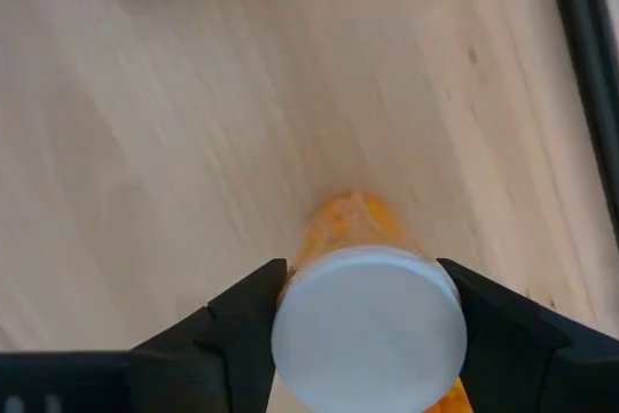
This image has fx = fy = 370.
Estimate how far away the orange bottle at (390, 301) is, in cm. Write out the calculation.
Physical size ~ 4.0 cm
Edge pixels: (279, 301), (460, 301)
Size in pixels = 460 - 279 = 181 px
Depth = focal length * physical size / size in pixels = 370 * 4.0 / 181 = 8.2 cm
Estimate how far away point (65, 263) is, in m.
0.156
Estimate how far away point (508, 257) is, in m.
0.306
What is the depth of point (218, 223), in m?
0.151
